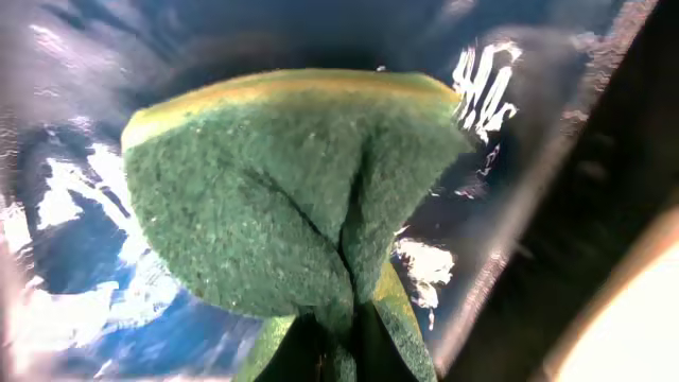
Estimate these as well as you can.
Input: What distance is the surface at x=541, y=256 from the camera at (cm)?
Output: 15.5
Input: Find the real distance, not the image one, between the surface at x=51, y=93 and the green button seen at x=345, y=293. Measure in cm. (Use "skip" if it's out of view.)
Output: skip
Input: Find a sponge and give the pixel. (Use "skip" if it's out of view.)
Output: x=275, y=191
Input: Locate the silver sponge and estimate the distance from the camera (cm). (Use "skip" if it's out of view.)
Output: skip
